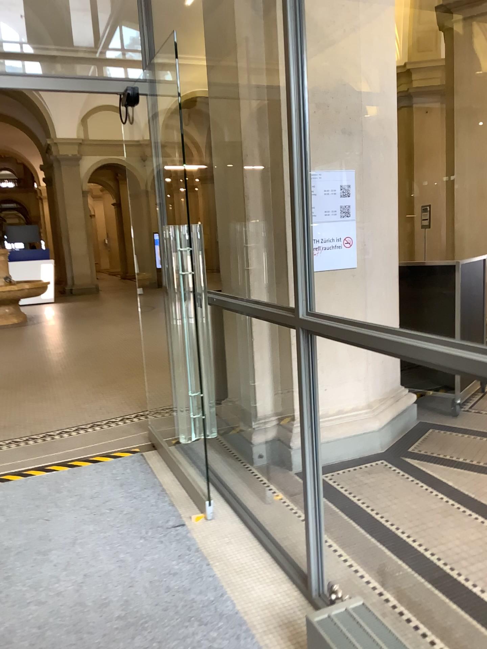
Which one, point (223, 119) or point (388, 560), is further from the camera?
point (223, 119)

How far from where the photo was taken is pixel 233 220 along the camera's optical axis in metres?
3.54

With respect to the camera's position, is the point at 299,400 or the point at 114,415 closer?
the point at 299,400

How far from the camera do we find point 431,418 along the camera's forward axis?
406 cm

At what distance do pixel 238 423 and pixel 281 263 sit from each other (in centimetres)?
117

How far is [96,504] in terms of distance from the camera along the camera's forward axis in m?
3.06

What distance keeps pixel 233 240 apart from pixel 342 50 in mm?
1326

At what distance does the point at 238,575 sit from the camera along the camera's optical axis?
2.33 meters

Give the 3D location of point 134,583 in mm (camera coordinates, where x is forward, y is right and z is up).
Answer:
(2316, -473, -1119)

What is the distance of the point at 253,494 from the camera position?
3.06 m

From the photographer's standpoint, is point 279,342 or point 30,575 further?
point 279,342

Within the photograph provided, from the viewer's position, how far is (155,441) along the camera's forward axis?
4004 millimetres

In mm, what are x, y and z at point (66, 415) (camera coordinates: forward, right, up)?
(4586, -1518, -793)

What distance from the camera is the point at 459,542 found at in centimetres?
249

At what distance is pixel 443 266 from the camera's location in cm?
409

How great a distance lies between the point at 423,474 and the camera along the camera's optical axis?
3199mm

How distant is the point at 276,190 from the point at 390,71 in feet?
4.17

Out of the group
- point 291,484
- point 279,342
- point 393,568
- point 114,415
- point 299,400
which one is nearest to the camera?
point 299,400

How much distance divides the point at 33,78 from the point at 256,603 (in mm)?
3131

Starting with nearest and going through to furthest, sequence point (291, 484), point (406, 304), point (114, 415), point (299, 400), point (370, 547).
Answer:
point (299, 400), point (370, 547), point (291, 484), point (406, 304), point (114, 415)

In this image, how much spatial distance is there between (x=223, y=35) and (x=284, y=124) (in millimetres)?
1938

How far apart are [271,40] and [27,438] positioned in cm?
326

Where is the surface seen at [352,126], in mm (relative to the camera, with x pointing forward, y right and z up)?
(3395, 680, 1233)
